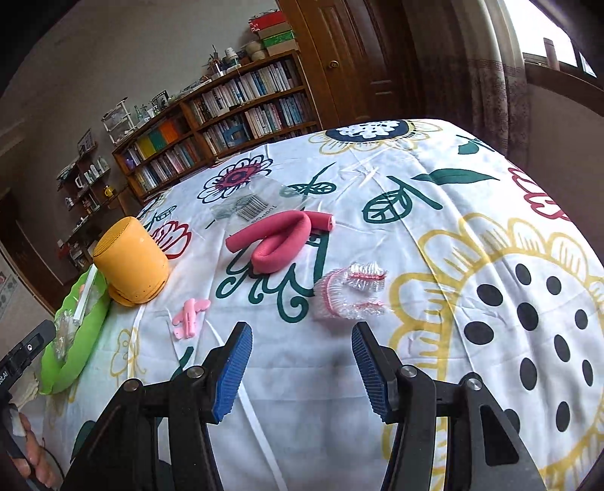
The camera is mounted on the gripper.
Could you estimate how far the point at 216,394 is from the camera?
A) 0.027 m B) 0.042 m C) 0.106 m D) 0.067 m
D
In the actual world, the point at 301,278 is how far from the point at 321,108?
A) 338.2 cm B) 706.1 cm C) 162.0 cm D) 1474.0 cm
C
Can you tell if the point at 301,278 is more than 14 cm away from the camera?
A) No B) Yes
B
